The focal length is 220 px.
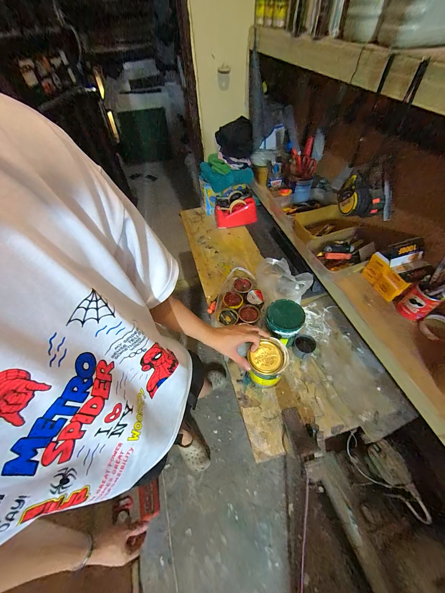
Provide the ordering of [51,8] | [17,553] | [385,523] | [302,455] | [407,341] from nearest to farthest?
[17,553] → [302,455] → [407,341] → [385,523] → [51,8]

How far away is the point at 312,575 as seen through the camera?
34.94 inches

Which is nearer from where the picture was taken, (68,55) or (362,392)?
(362,392)

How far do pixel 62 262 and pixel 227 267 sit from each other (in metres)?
0.810

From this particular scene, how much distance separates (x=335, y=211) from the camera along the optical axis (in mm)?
819

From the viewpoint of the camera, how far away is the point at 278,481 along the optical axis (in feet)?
3.472

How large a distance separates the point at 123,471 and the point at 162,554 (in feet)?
3.301

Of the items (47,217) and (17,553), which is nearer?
(47,217)

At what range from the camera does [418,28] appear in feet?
1.184

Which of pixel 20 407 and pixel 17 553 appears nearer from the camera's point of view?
pixel 20 407

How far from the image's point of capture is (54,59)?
3.969 ft

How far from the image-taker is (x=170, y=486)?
3.438 feet

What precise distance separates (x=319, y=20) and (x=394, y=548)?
4.882 ft

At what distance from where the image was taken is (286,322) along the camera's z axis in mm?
635

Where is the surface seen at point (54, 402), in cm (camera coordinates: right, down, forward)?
(-16.5, 10.5, 21.9)

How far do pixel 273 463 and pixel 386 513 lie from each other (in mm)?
515

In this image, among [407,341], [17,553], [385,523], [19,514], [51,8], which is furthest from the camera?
[51,8]

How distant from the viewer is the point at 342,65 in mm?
500

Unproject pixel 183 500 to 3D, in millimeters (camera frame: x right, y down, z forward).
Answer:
(-180, 943, 1026)

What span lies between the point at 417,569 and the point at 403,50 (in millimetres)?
1188

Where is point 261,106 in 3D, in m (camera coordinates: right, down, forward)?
(0.165, -0.808, 0.942)

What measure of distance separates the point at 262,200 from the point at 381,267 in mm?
640

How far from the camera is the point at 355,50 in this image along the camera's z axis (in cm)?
45.9
